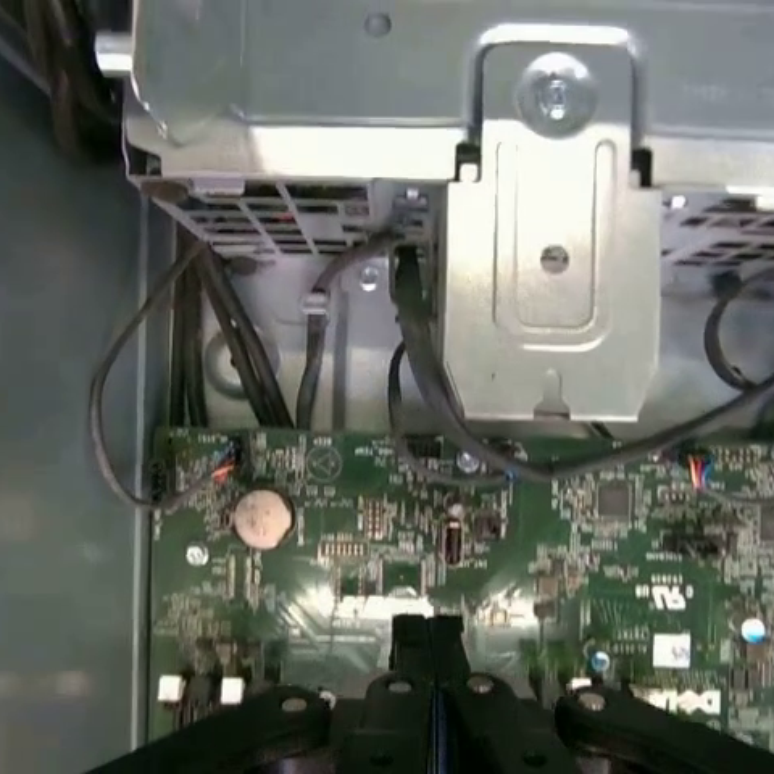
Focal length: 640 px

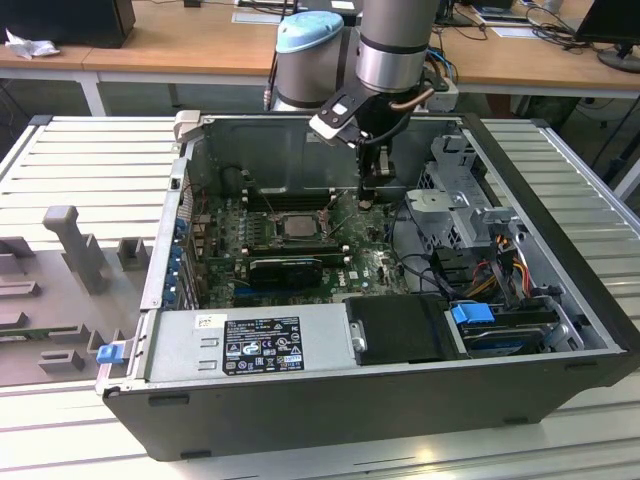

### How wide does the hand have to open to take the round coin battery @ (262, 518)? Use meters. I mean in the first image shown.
around 0.020 m

